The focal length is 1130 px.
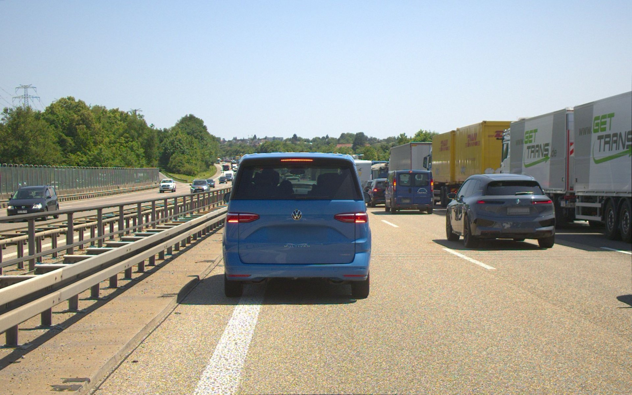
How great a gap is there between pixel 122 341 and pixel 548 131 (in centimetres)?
2855

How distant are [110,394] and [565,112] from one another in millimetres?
28180

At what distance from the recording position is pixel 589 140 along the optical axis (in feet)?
104

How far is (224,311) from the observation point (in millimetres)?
13340

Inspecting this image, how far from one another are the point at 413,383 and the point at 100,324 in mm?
4107

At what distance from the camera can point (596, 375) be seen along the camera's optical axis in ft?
29.5

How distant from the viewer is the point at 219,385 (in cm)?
852

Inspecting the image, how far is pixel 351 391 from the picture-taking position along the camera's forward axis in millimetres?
8179

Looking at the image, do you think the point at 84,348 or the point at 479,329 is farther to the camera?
the point at 479,329

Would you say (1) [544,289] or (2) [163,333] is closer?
(2) [163,333]

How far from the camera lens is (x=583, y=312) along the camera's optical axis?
13310mm

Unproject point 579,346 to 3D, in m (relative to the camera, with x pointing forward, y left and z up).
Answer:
(10.44, -2.45, -1.41)

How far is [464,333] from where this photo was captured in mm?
11372

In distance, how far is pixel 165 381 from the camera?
860 centimetres

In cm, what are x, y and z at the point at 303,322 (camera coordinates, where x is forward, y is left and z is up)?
(1227, 11, -140)

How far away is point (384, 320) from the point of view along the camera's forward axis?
1245 centimetres

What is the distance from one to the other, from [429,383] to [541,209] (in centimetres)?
1646

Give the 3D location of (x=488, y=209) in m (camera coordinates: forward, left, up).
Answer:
(24.88, -3.86, -0.34)

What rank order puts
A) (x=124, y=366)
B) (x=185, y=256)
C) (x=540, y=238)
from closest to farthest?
(x=124, y=366)
(x=185, y=256)
(x=540, y=238)

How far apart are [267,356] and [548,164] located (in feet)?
92.4

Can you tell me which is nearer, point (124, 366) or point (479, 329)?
point (124, 366)

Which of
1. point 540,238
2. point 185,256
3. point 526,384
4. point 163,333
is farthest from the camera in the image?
point 540,238

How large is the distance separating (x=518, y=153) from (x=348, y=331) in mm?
30807
